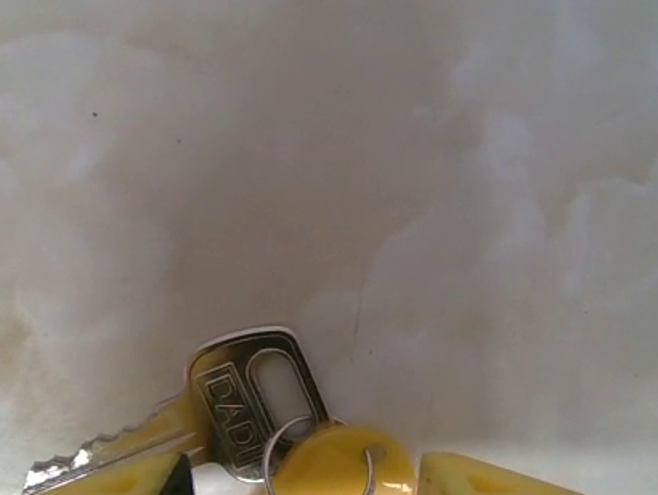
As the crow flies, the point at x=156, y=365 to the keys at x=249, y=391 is 16mm.
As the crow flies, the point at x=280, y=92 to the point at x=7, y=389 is 64mm.
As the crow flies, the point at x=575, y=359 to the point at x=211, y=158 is 68mm.
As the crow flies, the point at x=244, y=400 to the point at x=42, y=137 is 52mm.
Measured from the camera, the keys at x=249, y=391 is 102mm away.
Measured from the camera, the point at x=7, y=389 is 99mm away.
